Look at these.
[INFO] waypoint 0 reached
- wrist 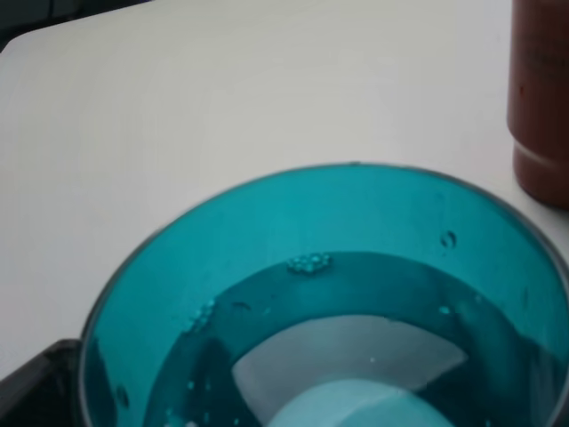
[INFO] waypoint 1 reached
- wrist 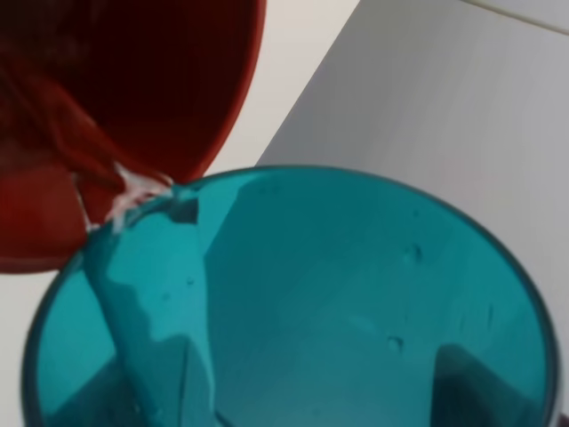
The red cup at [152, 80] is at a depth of 6 in.
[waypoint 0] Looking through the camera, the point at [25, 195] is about 11 in away.
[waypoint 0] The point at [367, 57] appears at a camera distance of 12 in.
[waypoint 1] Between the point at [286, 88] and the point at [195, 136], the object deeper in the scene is the point at [286, 88].
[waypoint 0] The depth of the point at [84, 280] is 9 in.
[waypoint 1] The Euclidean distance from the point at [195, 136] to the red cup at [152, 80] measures 1 in.
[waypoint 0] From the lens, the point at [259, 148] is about 11 in away.
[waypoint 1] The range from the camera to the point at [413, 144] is 16 in.
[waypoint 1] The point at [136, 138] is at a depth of 5 in.
